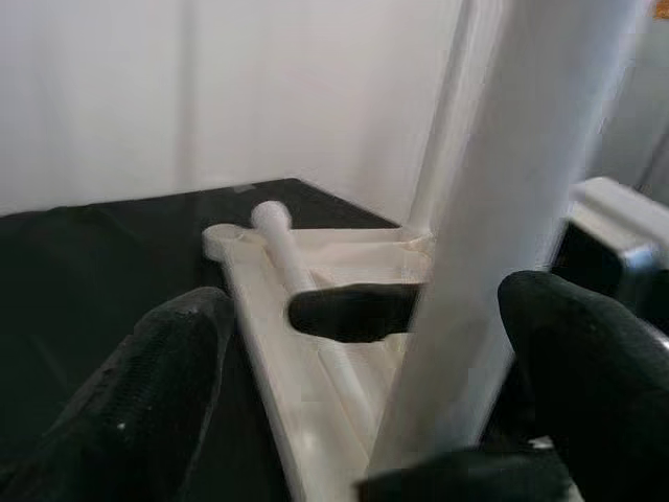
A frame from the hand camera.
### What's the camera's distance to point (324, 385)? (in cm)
37.2 centimetres

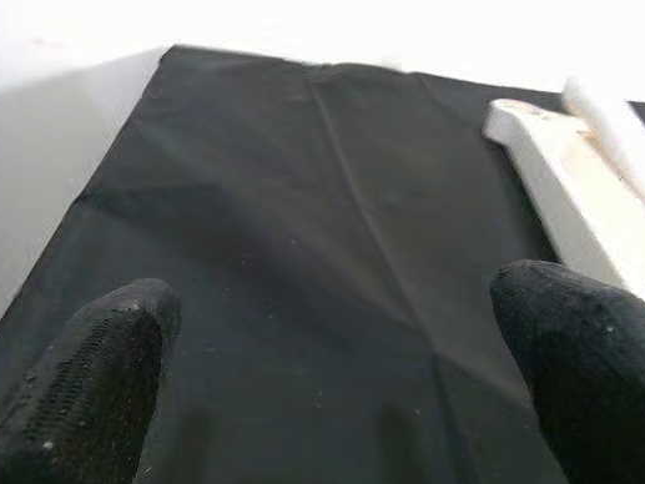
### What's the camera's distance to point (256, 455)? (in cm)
19.1 centimetres

